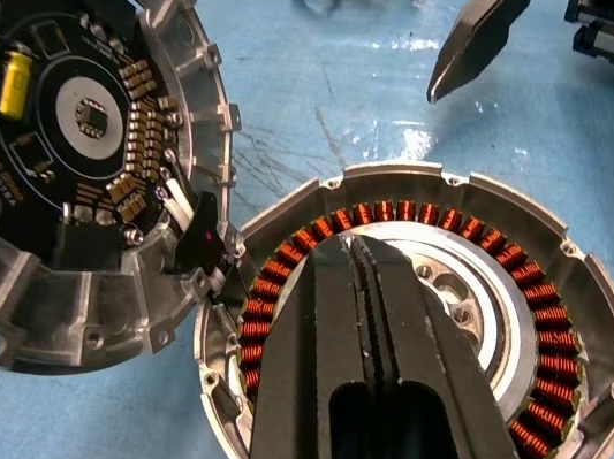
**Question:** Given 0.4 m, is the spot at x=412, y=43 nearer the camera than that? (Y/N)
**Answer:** Y

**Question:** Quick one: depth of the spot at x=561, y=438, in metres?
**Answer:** The depth of the spot at x=561, y=438 is 0.094 m.

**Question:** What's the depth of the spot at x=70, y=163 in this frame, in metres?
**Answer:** The camera is separated from the spot at x=70, y=163 by 0.085 m.

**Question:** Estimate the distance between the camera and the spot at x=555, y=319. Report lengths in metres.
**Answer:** Seen from the camera, the spot at x=555, y=319 lies at a depth of 0.108 m.

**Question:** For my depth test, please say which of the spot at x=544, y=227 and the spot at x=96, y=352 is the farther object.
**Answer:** Of the spot at x=544, y=227 and the spot at x=96, y=352, the one sitting further away is the spot at x=544, y=227.

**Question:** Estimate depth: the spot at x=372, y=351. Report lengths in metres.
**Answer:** The spot at x=372, y=351 sits 0.067 m from the camera.

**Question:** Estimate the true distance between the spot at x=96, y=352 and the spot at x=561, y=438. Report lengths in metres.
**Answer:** A string stretched from the spot at x=96, y=352 to the spot at x=561, y=438 would measure 0.093 m.

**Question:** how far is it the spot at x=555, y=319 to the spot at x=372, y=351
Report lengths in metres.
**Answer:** Measured point to point, the spot at x=555, y=319 and the spot at x=372, y=351 are 0.065 m apart.

